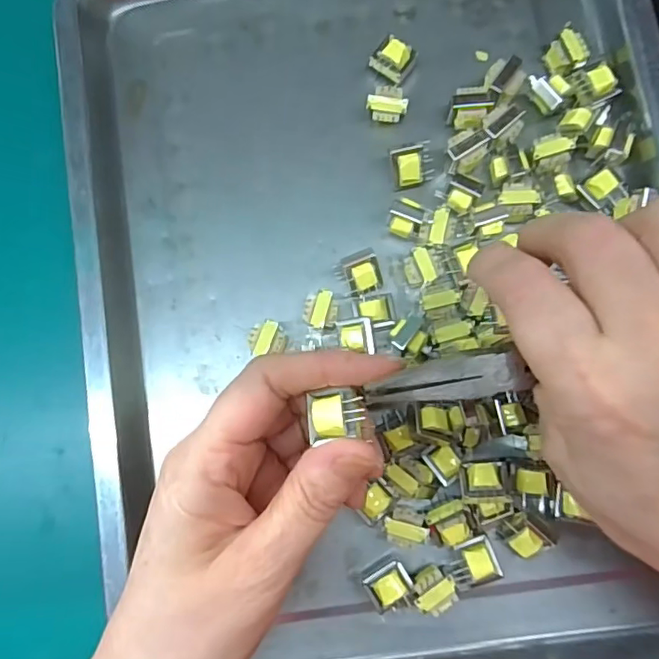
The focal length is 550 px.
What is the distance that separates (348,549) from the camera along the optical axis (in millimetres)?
256

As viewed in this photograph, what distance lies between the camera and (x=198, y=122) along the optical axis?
289 mm

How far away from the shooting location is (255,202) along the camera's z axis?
0.283 metres

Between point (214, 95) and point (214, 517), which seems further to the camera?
point (214, 95)

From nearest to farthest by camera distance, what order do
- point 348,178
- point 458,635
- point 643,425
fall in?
point 643,425
point 458,635
point 348,178

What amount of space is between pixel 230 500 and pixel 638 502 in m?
0.124

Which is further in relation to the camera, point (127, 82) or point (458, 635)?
point (127, 82)

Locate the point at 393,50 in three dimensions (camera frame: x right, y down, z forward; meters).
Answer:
(0.032, -0.140, 0.276)

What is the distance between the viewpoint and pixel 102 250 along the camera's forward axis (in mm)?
265

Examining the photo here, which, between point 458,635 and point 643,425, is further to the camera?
point 458,635

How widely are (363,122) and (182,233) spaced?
0.363 feet

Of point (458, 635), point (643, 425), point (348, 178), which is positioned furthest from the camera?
point (348, 178)

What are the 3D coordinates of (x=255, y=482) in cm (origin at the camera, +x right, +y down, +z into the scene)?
(-2.6, 5.4, 19.2)

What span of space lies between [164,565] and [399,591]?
11.8 cm

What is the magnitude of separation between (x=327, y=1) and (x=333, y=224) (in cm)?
12.3

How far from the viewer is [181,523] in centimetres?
16.4

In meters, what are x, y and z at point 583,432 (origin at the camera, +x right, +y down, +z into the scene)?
(0.074, 0.030, 0.162)

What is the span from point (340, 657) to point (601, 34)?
327 mm

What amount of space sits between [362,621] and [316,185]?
0.213 metres

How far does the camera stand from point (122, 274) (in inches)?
10.59

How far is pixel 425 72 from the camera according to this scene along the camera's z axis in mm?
290

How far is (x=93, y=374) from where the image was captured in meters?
0.250

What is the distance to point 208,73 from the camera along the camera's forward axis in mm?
293
